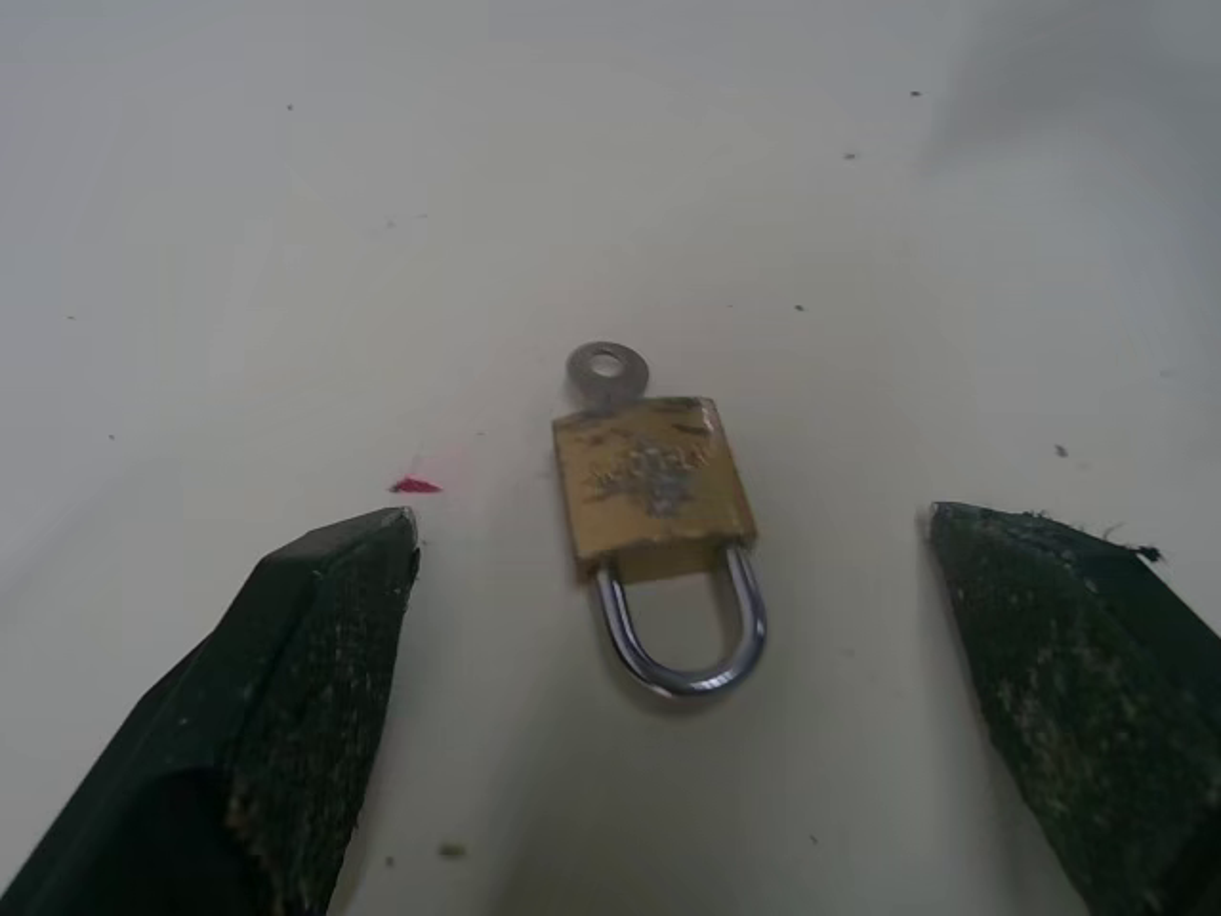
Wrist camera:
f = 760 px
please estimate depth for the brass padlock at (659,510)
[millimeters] Maybe 96 millimeters.
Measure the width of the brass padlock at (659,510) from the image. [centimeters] It measures about 2.3 centimeters.
